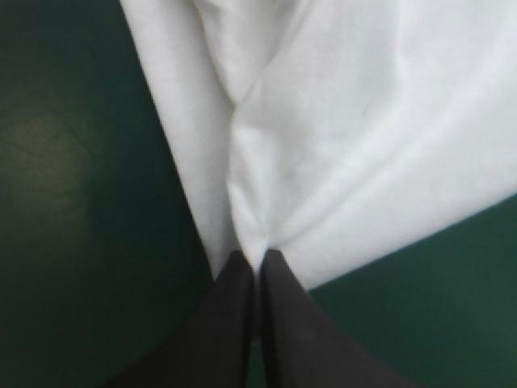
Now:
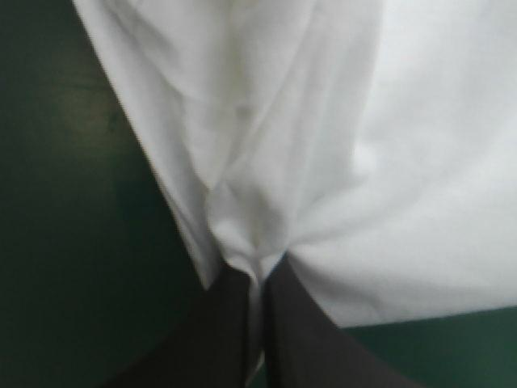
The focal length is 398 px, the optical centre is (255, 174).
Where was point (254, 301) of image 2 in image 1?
on the gripper
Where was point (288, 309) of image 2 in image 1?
on the gripper
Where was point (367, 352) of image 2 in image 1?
on the gripper
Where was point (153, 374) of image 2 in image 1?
on the gripper
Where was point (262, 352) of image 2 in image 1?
on the gripper
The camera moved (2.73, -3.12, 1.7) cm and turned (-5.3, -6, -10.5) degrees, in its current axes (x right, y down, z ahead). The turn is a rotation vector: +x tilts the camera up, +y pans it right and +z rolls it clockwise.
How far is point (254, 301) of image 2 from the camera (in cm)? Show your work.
Match in image 1: it moves with the camera, so can't triangulate
Estimated depth ≈ 10.1 cm
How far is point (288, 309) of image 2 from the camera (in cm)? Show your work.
Match in image 1: it moves with the camera, so can't triangulate
Estimated depth ≈ 8.4 cm
